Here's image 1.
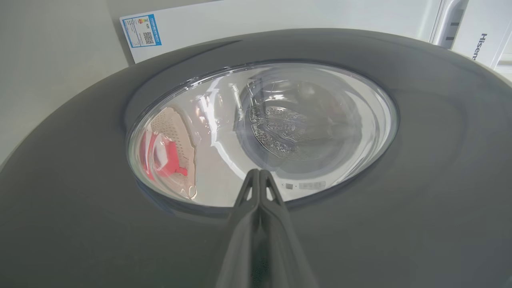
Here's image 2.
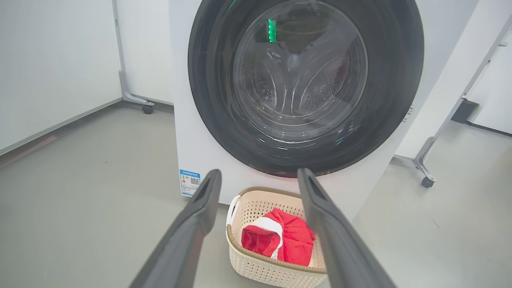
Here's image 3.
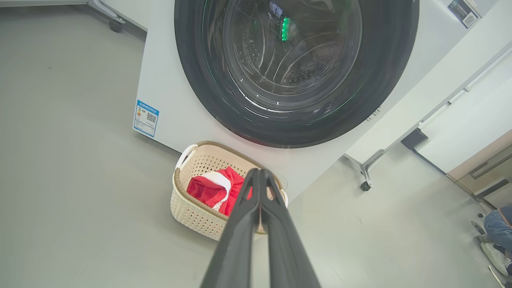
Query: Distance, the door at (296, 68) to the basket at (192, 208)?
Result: Roughly 15.7 in
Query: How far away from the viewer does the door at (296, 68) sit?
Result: Roughly 18.2 in
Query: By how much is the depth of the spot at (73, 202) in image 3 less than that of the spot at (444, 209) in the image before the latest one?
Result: 17.3 in
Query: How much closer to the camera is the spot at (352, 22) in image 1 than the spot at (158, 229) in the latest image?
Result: 4.2 in
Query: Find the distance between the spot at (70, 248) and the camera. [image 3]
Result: Roughly 13.2 in
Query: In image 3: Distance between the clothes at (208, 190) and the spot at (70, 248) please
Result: Roughly 10.6 in
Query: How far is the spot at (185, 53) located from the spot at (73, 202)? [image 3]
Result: Roughly 14.9 in
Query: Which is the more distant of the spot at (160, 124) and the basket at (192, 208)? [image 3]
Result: The spot at (160, 124)
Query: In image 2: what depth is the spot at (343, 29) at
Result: Roughly 14.9 in
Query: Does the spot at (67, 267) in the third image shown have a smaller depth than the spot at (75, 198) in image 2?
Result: Yes
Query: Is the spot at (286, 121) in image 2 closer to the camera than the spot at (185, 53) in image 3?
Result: No
